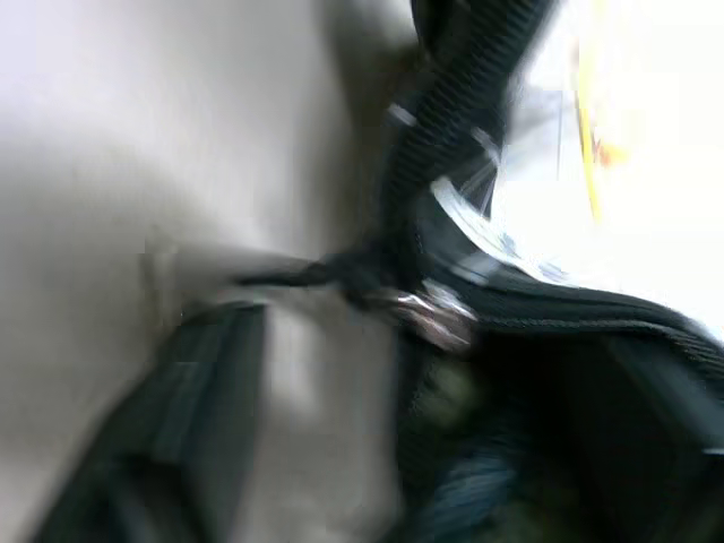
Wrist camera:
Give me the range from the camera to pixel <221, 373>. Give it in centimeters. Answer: I'd estimate 6.6 centimeters.
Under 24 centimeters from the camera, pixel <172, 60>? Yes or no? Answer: yes
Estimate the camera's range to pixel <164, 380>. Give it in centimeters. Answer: Looks like 6.1 centimeters.
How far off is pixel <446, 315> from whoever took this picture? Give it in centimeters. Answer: Maybe 8.1 centimeters.
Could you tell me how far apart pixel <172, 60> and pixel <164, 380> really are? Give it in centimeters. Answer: They're about 8.0 centimeters apart.
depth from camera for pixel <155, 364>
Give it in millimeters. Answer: It's 64 millimeters away.
